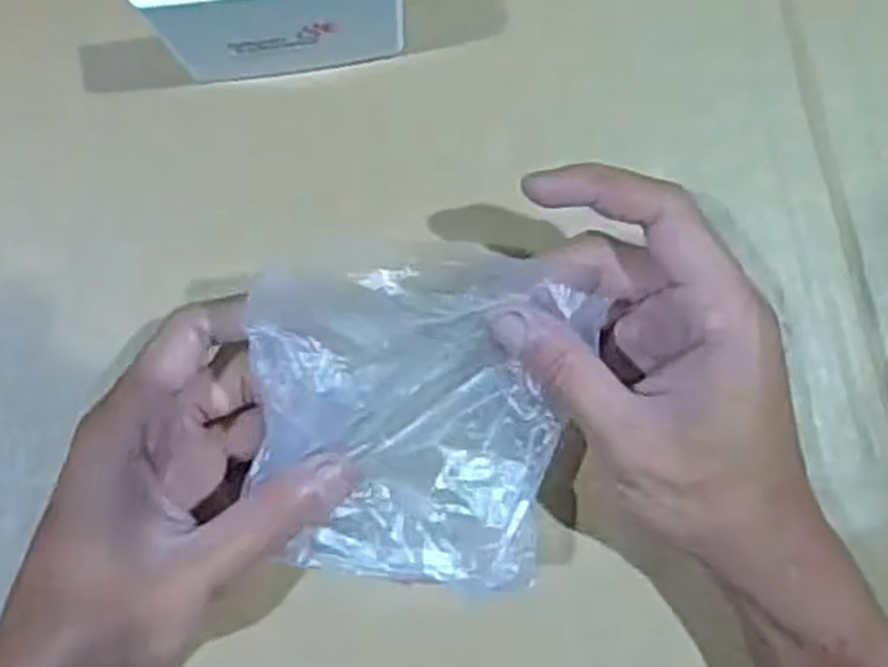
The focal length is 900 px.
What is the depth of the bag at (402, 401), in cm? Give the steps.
Endpoints: (244, 319), (605, 319)
Real size ≈ 11.7 cm
Apparent size = 605 - 244 = 361 px
Depth = focal length * real size / apparent size = 900 * 11.7 / 361 = 29.2 cm
